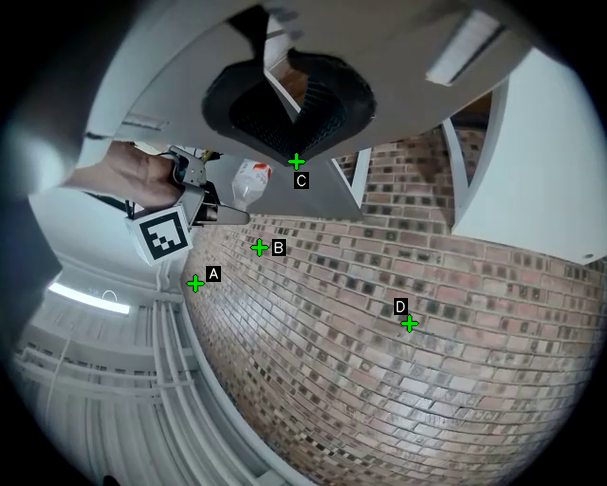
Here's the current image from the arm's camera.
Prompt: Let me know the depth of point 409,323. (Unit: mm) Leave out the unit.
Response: 404

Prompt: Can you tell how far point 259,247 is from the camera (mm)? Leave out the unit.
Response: 1065

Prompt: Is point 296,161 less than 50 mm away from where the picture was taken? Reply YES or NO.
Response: NO

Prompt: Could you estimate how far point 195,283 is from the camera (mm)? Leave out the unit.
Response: 1754

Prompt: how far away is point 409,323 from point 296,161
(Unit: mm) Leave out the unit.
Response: 616

